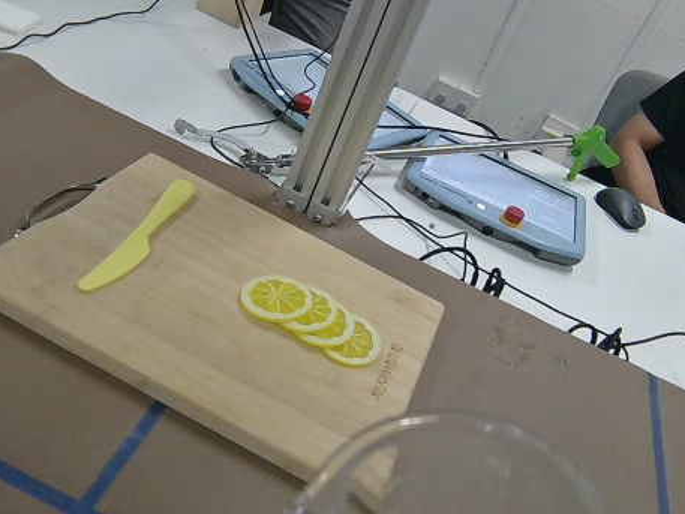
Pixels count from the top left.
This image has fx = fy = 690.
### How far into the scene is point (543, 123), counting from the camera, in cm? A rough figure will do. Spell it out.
two hundred fifty-two centimetres

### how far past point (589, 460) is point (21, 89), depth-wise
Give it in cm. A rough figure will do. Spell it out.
thirteen centimetres

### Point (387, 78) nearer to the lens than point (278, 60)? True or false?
true

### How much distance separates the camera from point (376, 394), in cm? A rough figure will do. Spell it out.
fifty-five centimetres

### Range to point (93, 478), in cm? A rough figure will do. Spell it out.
forty-four centimetres

